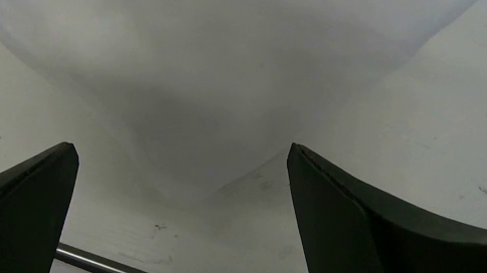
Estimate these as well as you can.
The lateral move that lines the hand up with the cloth located at (212, 2) is 1.2 centimeters to the right.
Measured along the approach axis, the fingertips are short of the cloth located at (212, 2) by 6.7 centimeters.
